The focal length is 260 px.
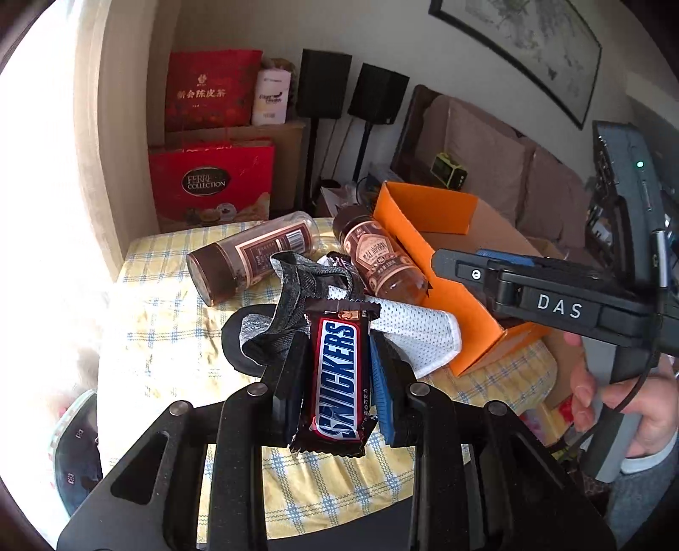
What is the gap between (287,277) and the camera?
20.8 cm

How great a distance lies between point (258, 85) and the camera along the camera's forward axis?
52.7 centimetres

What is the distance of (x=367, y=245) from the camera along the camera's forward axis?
1.046ft

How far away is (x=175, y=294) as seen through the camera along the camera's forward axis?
273mm

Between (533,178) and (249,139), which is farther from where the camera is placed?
(533,178)

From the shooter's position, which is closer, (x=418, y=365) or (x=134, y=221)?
(x=418, y=365)

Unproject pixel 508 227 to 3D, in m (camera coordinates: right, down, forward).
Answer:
(0.325, -0.085, 0.416)

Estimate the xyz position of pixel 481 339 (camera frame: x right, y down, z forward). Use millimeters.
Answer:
(144, 67, 228)

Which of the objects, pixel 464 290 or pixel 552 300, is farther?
pixel 464 290

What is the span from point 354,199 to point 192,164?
469 millimetres

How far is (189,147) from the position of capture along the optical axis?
472 millimetres

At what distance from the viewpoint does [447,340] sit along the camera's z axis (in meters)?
0.21

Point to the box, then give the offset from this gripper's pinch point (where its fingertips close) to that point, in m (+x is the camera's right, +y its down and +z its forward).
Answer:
(428, 207), offset (0.168, -0.154, 0.321)

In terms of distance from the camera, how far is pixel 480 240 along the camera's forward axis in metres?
0.49

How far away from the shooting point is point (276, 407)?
0.237ft

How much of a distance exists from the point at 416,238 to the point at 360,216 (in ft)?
0.29

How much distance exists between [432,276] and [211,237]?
0.31m

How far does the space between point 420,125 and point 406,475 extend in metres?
1.21
